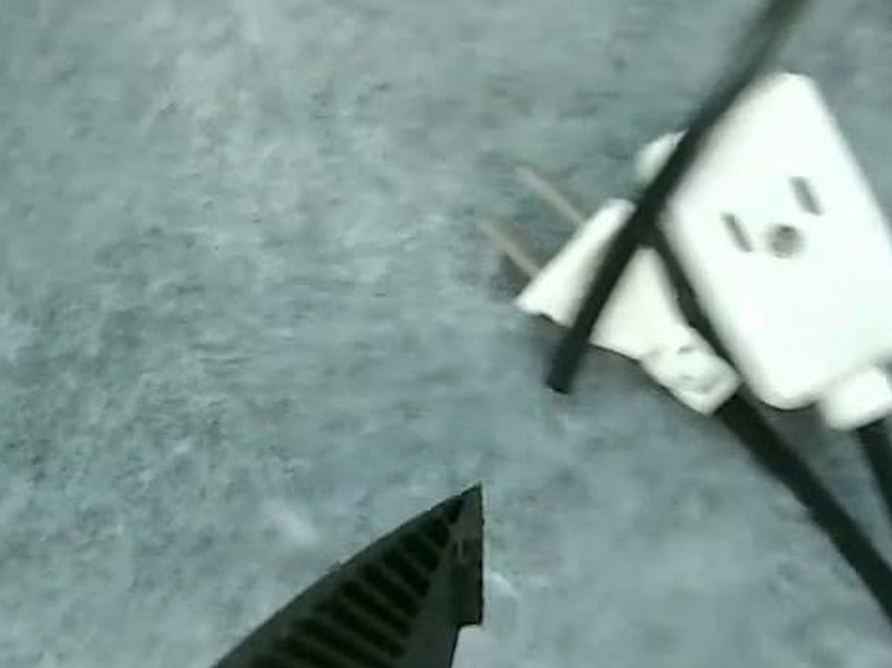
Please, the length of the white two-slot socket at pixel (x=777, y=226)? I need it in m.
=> It measures roughly 0.046 m.
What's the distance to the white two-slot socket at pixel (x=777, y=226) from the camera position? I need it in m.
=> It's 0.137 m away.
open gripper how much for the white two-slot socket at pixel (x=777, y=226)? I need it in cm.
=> 3.1 cm
